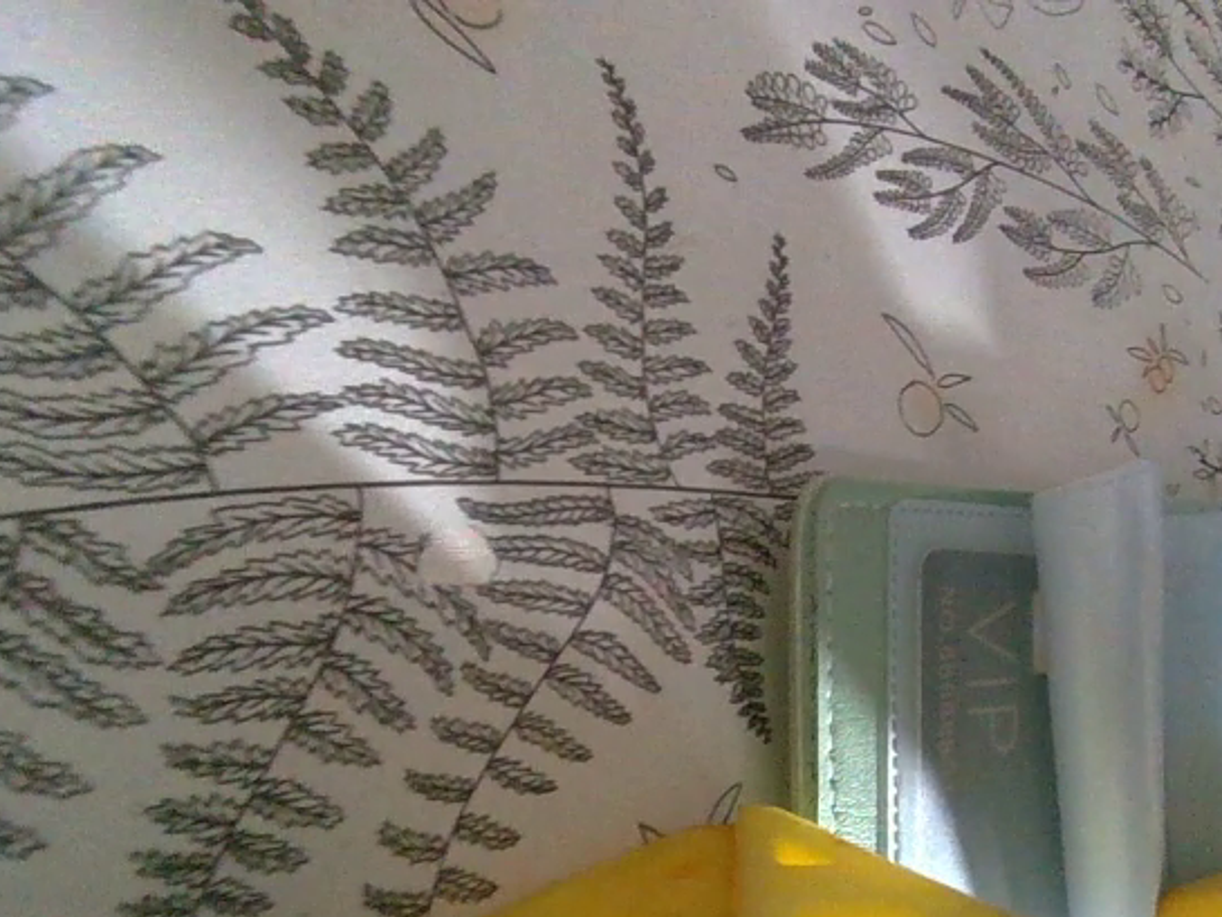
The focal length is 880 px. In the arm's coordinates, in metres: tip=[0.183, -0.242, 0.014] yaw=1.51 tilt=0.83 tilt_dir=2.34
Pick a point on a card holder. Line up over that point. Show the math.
Card holder: pixel (848, 673)
Spot straight below the gripper: (716, 853)
Gap right in the picture ≈ 0.013 m
Gap up in the picture ≈ 0.019 m
Picture right, in the arm's axes = (cos(yaw), sin(yaw)) = (cos(1.51), sin(1.51)) = (0.061, 0.998)
Picture up, in the arm's axes = (-sin(yaw), cos(yaw)) = (-0.998, 0.061)
Move = gap right × picture right + gap up × picture up = 0.013 × (0.061, 0.998) + 0.019 × (-0.998, 0.061) = (-0.018, 0.014) m
Target = tip + move = (0.183, -0.242) + (-0.018, 0.014) = (0.165, -0.228) m
Distance to move = √((-0.018)² + 0.014²) = 0.023 m
Lined up already (within 0.02 m)? 0.023 ≥ 0.02, so no
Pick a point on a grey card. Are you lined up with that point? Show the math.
Grey card: pixel (992, 673)
Spot straight below the gripper: (716, 853)
Gap right in the picture ≈ 0.036 m
Gap up in the picture ≈ 0.018 m
Picture right, in the arm's axes = (cos(yaw), sin(yaw)) = (cos(1.51), sin(1.51)) = (0.061, 0.998)
Picture up, in the arm's axes = (-sin(yaw), cos(yaw)) = (-0.998, 0.061)
Move = gap right × picture right + gap up × picture up = 0.036 × (0.061, 0.998) + 0.018 × (-0.998, 0.061) = (-0.016, 0.037) m
Target = tip + move = (0.183, -0.242) + (-0.016, 0.037) = (0.167, -0.205) m
Distance to move = √((-0.016)² + 0.037²) = 0.040 m
Lined up (within 0.02 m)? 0.040 ≥ 0.02, so no
